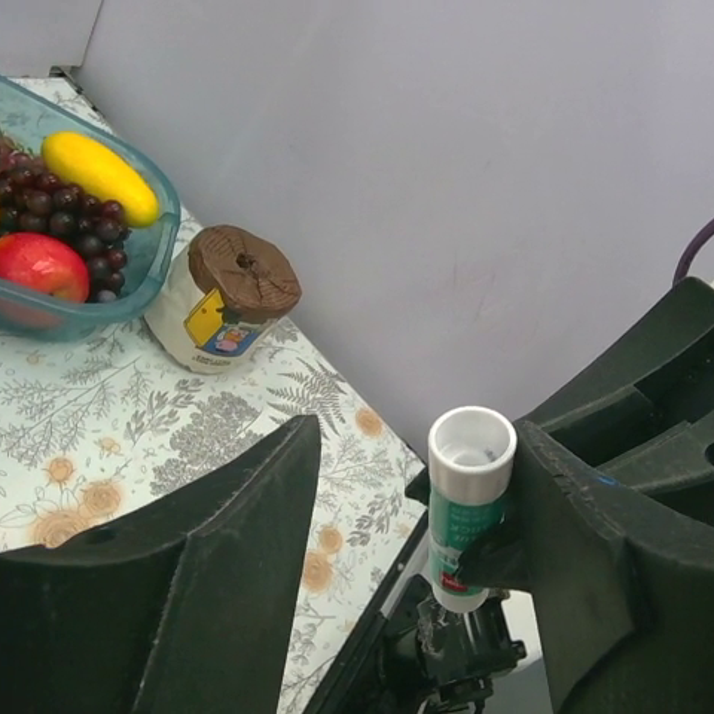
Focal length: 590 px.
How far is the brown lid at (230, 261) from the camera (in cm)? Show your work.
True size ~ 11.2 cm
Opposite edges: (195, 236), (292, 307)
Size in pixels = sqrt((292 - 195)**2 + (307 - 236)**2) = 120 px
Distance = focal length * true size / size in pixels = 590 * 11.2 / 120 = 55.1 cm
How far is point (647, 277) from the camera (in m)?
0.60
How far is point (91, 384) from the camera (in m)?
0.52
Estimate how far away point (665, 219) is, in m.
0.57
